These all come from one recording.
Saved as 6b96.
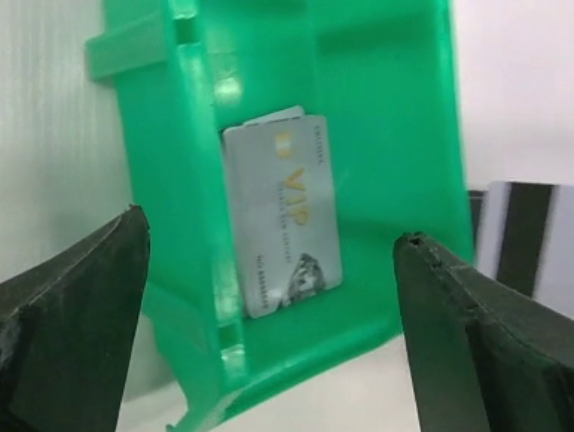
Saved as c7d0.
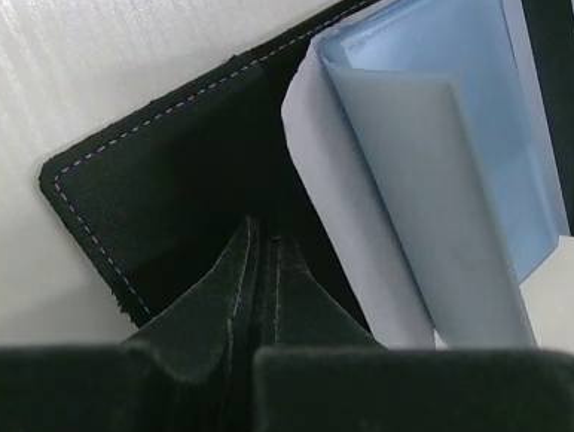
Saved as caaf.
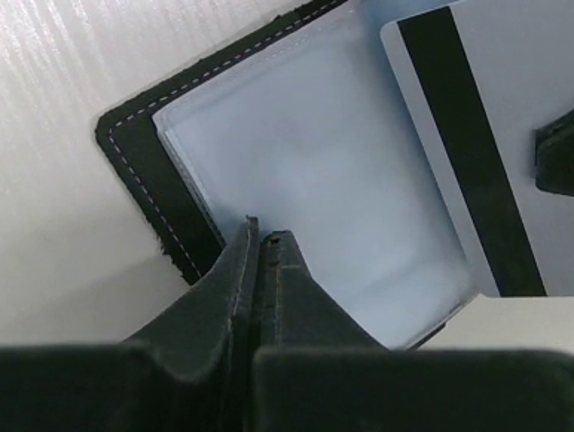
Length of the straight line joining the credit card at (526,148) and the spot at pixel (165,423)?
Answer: 11.5 centimeters
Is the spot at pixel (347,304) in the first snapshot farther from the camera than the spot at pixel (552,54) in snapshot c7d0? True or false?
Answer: true
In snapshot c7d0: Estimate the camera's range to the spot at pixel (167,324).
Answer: 8.8 centimeters
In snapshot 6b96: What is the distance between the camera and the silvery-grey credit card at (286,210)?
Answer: 27.7 centimeters
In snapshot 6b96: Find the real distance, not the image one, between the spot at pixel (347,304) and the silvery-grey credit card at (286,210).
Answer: 5.3 centimeters
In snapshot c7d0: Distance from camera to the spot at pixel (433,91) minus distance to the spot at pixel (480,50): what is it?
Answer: -3.4 centimeters
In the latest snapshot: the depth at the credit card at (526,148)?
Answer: 13.5 centimeters
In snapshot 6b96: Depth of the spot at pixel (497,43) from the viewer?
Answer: 36.6 centimeters
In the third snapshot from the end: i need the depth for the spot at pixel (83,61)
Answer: 21.8 centimeters
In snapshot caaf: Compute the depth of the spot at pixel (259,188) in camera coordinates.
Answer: 15.2 centimeters
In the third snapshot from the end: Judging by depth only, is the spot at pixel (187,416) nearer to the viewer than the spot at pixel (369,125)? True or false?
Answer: true
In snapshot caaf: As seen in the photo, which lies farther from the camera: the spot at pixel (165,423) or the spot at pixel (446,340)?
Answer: the spot at pixel (446,340)
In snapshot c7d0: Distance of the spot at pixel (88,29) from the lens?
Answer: 12.6 centimeters
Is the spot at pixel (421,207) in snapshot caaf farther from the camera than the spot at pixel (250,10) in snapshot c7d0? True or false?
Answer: true
